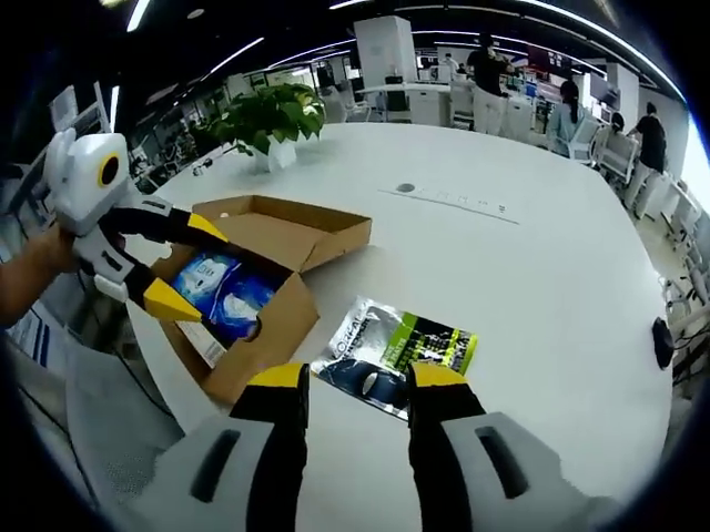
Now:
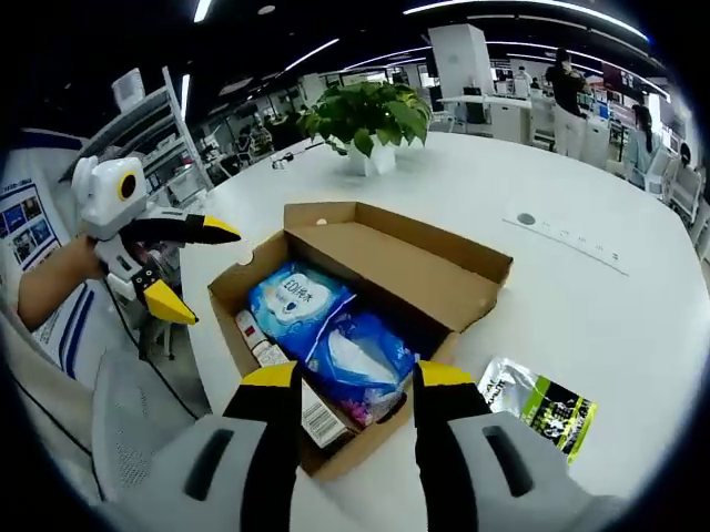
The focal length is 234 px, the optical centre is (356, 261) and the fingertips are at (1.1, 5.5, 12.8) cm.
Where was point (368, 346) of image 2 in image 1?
[250, 299]
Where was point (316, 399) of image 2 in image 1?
[212, 339]
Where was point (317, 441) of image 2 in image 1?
[211, 365]
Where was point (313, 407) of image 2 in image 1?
[211, 345]
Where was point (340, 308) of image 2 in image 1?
[229, 274]
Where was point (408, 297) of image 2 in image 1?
[272, 256]
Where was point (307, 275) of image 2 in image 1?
[213, 258]
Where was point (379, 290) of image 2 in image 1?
[253, 255]
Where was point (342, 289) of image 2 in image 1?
[232, 262]
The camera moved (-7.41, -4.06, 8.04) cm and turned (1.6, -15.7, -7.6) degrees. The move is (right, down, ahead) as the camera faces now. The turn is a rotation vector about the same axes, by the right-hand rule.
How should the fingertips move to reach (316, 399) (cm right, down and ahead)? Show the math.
In image 1: (212, 339)
Lens distortion: too large to triangulate
Depth ~ 17.1 cm
Right of the camera ~ -3.3 cm
Down from the camera ~ 11.6 cm
From the fingertips = (right, down, depth) - fingertips = (-3.3, 11.6, 17.1) - (1.1, 5.5, 12.8) = (-4.4, 6.1, 4.3) cm
Between the fingers? no
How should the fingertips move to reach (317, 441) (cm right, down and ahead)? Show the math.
In image 1: (211, 365)
Lens distortion: too large to triangulate
Depth ~ 14.0 cm
Right of the camera ~ -3.0 cm
Down from the camera ~ 13.9 cm
From the fingertips = (right, down, depth) - fingertips = (-3.0, 13.9, 14.0) - (1.1, 5.5, 12.8) = (-4.1, 8.4, 1.2) cm
Between the fingers? no
